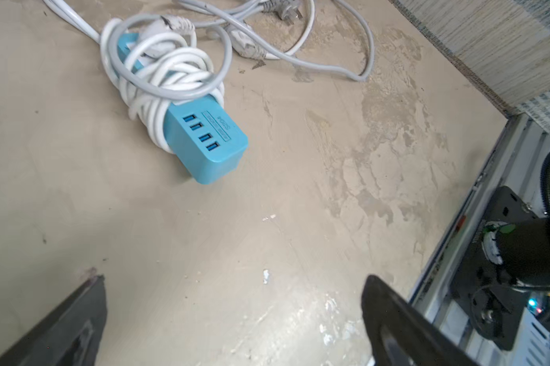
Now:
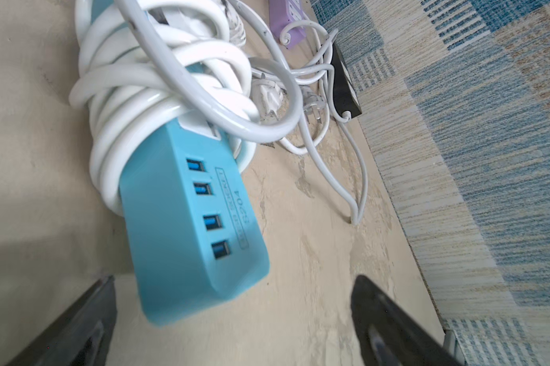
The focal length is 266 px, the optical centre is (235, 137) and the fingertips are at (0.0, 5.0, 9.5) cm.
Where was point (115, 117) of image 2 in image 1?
[148, 117]
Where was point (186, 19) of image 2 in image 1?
[153, 49]
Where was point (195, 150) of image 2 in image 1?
[187, 111]
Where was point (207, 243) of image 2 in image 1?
[203, 147]
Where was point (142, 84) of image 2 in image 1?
[149, 100]
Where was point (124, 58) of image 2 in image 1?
[137, 91]
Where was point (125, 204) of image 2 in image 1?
[169, 147]
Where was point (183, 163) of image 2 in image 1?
[181, 120]
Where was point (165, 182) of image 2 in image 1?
[177, 131]
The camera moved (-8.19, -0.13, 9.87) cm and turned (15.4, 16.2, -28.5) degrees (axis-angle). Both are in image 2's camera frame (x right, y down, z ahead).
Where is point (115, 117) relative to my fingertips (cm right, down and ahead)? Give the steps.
Same point in image 1: (148, 117)
Lens distortion: small
Corrected for the turn = (148, 117) rotated by (-15.4, -16.2, 28.5) degrees = (63, 124)
Parallax in x = 63 - 115 = -52 px
Pixels from centre = 63 - 235 = -172 px
Depth = (focal length * move right - pixels from centre * move ahead) / parallax = (266 * (-8.19) - (-172) * 9.87) / (-52) = (-2178.54 - (-1697.64)) / (-52) = -480.9 / (-52) = 9.2 cm
Right of the camera = (x - centre x) * depth / focal length = (115 - 235) * 9.2 / 266 = -4.2 cm
Down from the camera = (y - centre y) * depth / focal length = (117 - 137) * 9.2 / 266 = -0.7 cm
Offset = (right, down, depth) - fingertips = (-4.2, -0.7, 9.2) - (0.0, 5.0, 9.5) = (-4.2, -5.7, -0.3) cm
Between the fingers? no
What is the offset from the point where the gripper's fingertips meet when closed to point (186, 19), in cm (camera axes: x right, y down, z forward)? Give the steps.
Same point in image 1: (153, 49)
Lens distortion: small, but non-square pixels can throw off triangulation
Depth by eye: about 12.6 cm
Right of the camera: about -2.3 cm
Down from the camera: about -5.2 cm
Offset = (right, down, depth) - fingertips = (-2.3, -5.2, 12.6) - (0.0, 5.0, 9.5) = (-2.3, -10.2, 3.1) cm
Between the fingers? no
